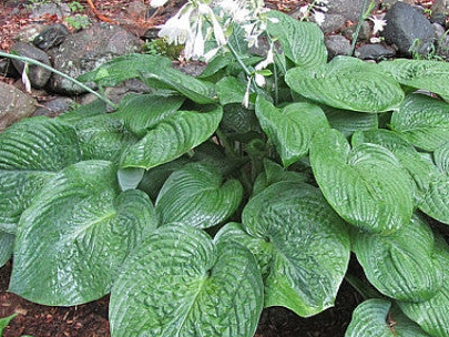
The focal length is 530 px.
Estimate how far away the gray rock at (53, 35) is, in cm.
371.7
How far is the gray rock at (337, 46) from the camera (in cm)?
371.3
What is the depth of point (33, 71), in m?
3.550
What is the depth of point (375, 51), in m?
3.668
